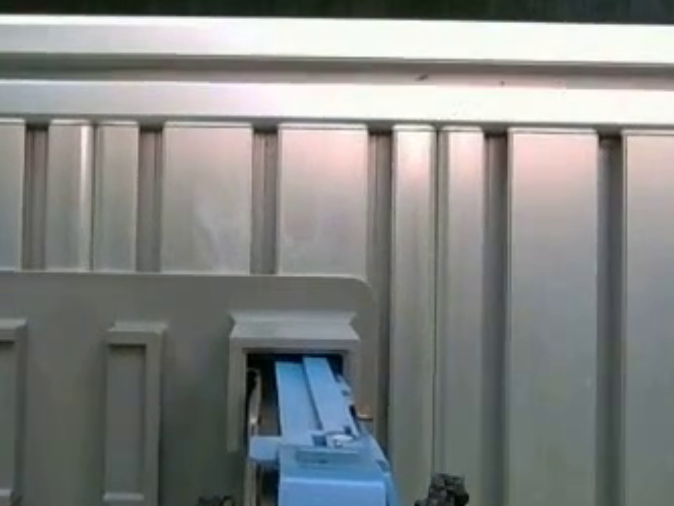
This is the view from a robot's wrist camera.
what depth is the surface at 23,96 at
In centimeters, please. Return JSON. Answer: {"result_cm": 26.7}
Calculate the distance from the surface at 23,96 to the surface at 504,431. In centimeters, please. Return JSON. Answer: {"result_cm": 20.1}
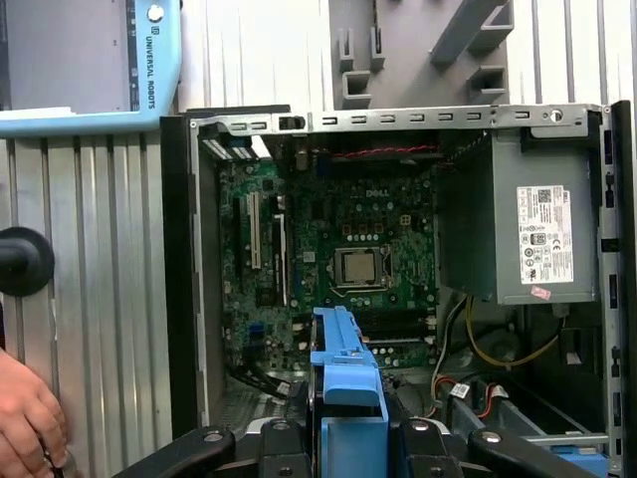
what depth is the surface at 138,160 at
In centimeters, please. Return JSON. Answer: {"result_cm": 46.8}
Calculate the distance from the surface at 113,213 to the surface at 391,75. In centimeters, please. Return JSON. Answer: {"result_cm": 36.8}
